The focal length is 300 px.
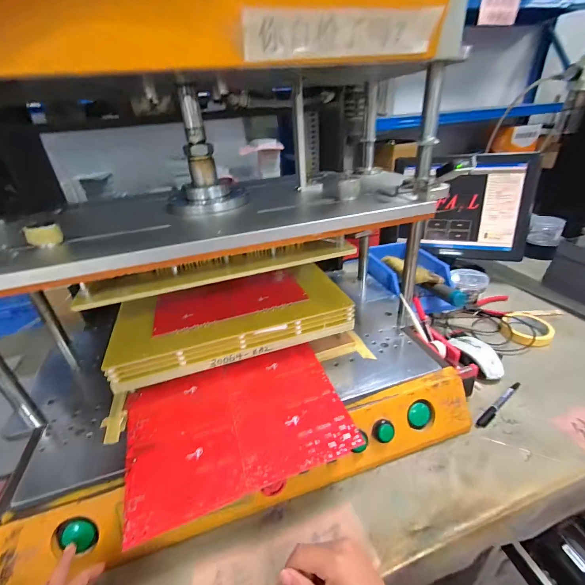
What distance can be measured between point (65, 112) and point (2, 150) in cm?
12.4

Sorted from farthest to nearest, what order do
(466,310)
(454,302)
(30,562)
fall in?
(466,310), (454,302), (30,562)

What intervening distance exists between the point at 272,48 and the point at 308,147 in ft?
1.58

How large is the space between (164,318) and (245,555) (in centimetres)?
34.7

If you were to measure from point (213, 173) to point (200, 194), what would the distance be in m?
0.04

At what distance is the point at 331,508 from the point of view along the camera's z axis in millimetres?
407

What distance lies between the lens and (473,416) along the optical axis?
1.646 feet

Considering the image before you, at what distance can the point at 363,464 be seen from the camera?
43.6cm

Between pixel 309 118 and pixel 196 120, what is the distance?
373 mm

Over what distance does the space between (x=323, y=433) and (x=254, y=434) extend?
0.09 metres

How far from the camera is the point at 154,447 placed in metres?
0.39

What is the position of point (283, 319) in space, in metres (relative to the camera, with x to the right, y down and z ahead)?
(-0.015, 0.044, 0.503)

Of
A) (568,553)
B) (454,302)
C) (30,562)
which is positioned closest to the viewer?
(30,562)

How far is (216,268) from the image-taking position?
1.492 feet

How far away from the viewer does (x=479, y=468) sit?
0.44 m

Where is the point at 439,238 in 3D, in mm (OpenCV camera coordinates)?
(428, -159, 887)

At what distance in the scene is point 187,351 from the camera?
464mm

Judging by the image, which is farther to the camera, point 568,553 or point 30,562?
point 568,553

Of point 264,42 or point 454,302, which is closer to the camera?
point 264,42

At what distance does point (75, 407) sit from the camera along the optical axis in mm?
633

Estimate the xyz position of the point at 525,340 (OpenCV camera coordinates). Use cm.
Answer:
(48.3, 10.0, 63.0)

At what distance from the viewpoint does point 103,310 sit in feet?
2.26

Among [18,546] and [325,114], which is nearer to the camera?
[18,546]
